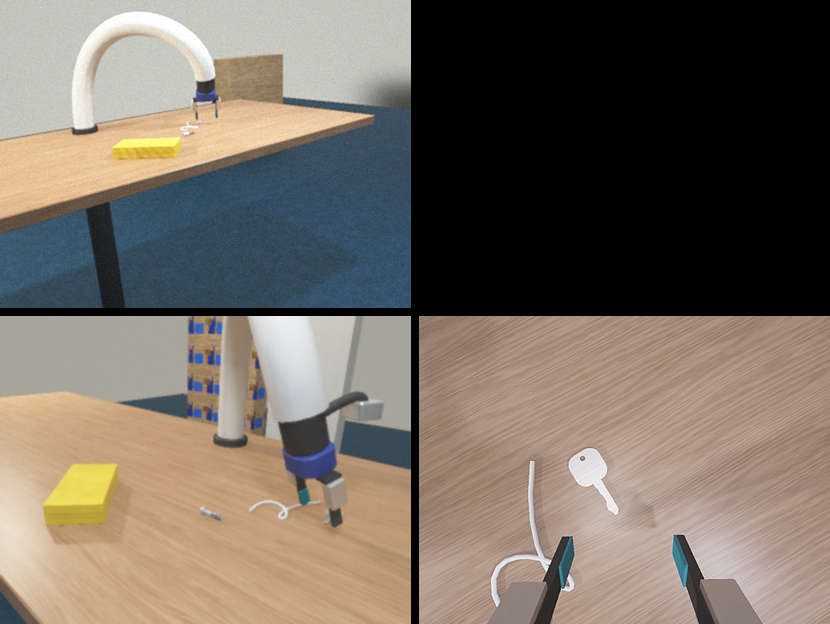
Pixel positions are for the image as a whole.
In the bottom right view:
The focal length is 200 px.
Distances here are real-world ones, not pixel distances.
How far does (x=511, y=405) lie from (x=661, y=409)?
0.11 meters

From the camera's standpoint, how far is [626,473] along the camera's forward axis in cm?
15.5

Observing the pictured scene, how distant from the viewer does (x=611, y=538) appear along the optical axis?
153 millimetres

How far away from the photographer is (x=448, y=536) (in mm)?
150

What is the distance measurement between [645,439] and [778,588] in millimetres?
152

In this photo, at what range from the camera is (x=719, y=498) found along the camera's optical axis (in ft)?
0.51

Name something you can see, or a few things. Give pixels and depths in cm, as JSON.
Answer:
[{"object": "key", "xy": [592, 473], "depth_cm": 15.1}]

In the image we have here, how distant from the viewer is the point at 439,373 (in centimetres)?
15.4

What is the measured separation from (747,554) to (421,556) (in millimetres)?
242

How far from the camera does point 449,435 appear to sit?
0.15m

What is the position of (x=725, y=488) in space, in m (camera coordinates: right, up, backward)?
(0.077, -0.014, -0.157)

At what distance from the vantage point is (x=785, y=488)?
158 millimetres

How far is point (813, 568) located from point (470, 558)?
0.26 m

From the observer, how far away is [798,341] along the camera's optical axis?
0.16 meters

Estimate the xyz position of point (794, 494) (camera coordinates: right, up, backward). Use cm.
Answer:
(13.1, -1.9, -15.8)
